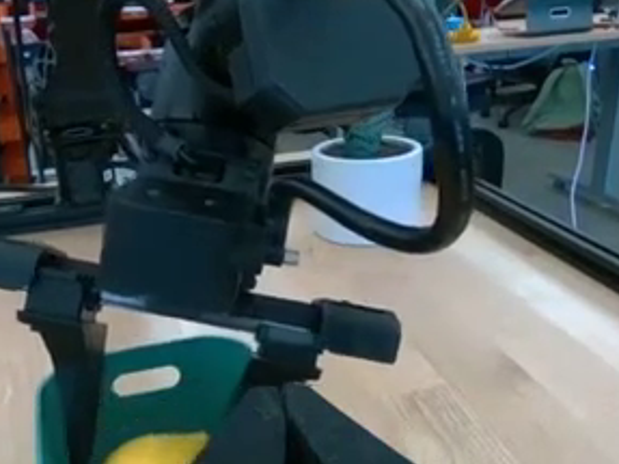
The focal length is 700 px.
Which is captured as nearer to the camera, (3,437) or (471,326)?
(3,437)

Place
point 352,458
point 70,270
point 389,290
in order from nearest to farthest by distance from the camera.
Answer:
point 352,458
point 70,270
point 389,290

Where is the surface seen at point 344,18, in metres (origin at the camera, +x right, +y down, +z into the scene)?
(0.009, -0.062, 0.213)

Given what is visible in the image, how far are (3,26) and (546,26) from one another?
5.393 ft

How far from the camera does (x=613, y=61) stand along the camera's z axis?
2735 millimetres

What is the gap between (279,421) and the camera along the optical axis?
88 mm

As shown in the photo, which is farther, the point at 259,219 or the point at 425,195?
the point at 425,195

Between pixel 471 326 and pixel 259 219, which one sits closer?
pixel 259 219

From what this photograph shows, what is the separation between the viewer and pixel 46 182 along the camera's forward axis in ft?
2.409

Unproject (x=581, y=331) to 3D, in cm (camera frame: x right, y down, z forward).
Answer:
(16.2, 6.1, 44.5)

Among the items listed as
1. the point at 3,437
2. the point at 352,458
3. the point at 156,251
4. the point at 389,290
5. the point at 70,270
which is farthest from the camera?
the point at 389,290

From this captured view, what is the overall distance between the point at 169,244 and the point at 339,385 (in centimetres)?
18.9

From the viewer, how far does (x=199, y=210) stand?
0.232 meters

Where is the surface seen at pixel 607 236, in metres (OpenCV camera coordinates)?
(1.003, 0.023, 2.558)

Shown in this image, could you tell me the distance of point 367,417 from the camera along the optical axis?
362 millimetres

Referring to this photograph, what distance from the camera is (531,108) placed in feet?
12.299

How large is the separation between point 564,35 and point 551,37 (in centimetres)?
5.4

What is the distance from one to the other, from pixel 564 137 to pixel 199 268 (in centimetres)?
372.0

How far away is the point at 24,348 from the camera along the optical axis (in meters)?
0.426

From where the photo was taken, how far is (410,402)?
0.375 meters

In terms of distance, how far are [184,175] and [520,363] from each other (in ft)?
0.837

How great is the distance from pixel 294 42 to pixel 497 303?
1.049 feet

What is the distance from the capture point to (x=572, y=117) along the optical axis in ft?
11.827
